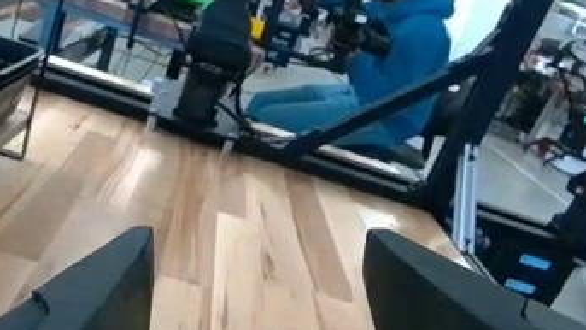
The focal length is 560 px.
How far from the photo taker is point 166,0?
1.690m

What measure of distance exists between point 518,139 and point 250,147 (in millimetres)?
3653

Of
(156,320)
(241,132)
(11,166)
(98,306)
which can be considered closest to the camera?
(98,306)

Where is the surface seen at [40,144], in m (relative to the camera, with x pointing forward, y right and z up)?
(0.549, -0.265, 0.021)

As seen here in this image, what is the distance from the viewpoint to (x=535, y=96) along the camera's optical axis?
12.980 ft

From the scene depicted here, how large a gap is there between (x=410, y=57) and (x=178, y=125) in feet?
3.639

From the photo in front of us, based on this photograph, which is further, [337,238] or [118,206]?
[337,238]

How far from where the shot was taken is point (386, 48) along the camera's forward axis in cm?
171.1

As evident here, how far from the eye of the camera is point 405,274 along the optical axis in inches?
3.62

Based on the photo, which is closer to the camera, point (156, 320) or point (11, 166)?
point (156, 320)

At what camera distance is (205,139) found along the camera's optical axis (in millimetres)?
747

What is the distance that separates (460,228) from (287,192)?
0.240 m

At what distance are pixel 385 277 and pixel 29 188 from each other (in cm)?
44.1

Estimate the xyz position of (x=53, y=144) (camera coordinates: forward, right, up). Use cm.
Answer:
(56.2, -25.5, 2.2)

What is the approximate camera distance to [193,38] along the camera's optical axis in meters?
0.704

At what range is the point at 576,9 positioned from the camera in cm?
384.0

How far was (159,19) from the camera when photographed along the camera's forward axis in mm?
1683

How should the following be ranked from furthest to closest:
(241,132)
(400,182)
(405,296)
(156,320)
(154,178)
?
(400,182) > (241,132) > (154,178) > (156,320) > (405,296)

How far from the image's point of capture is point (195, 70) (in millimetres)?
733

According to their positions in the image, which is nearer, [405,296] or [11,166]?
[405,296]

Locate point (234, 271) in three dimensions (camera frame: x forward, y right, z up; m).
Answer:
(0.474, -0.051, -0.091)

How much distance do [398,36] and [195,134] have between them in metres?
1.099

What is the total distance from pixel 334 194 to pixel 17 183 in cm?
41.4
